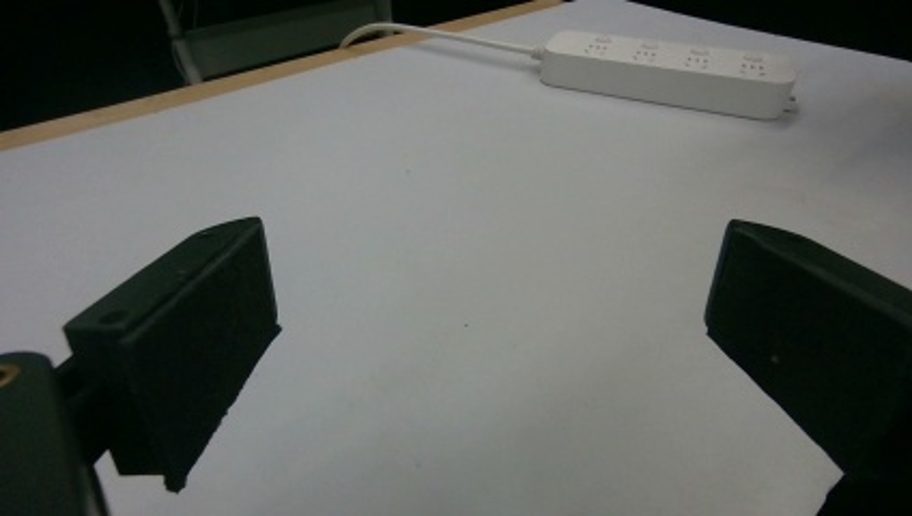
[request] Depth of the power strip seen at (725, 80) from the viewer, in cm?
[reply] about 36.8 centimeters
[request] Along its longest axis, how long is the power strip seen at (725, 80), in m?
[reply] about 0.197 meters
